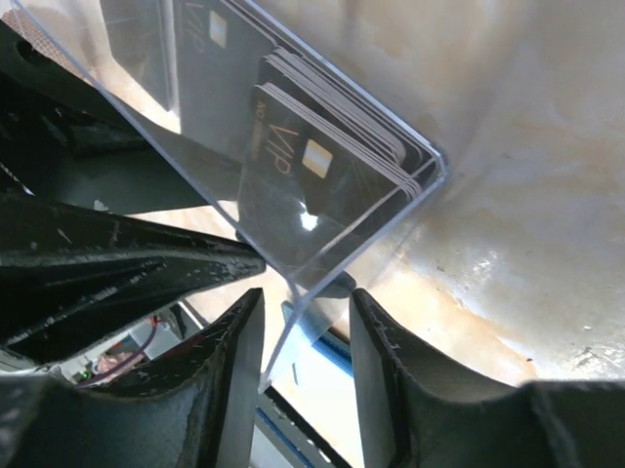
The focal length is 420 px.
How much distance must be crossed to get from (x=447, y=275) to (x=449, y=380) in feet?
0.256

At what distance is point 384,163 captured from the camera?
0.423ft

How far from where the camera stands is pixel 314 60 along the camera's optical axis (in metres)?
0.135

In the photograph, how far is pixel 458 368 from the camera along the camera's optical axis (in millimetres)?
80

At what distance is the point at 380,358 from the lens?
0.085 m

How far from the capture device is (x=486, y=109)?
0.340ft

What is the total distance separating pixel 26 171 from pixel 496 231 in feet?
0.480

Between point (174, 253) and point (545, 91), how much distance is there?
0.337 ft

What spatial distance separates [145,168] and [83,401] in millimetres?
122

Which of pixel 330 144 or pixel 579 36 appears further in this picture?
pixel 330 144

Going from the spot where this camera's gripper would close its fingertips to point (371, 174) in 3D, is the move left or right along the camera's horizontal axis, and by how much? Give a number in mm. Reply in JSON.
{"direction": "right", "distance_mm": 20}

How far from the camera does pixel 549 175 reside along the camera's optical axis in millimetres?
101

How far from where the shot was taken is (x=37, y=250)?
96 mm

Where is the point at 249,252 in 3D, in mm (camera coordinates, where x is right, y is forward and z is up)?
(-21, 143, -6)

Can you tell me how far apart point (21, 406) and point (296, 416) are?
39.3 centimetres

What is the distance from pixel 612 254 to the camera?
0.328 feet

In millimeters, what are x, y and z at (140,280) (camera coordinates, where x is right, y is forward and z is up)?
(-54, 132, -14)

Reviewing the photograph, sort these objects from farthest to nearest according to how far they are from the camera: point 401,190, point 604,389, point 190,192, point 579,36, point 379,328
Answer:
1. point 190,192
2. point 401,190
3. point 379,328
4. point 579,36
5. point 604,389

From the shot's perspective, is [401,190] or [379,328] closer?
[379,328]

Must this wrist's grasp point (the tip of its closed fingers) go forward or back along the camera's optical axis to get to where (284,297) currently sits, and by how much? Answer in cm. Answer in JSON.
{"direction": "forward", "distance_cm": 10.7}

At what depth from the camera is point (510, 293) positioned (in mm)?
129

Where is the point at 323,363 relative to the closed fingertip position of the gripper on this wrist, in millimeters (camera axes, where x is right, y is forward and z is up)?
(9, 119, -61)

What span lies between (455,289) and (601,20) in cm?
9.0

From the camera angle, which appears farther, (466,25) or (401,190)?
(401,190)

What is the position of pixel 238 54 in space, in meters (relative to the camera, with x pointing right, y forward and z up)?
(-0.026, 0.152, 0.065)

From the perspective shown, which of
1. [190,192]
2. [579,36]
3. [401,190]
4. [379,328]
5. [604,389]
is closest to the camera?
[604,389]

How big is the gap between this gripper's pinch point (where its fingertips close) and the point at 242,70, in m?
0.084
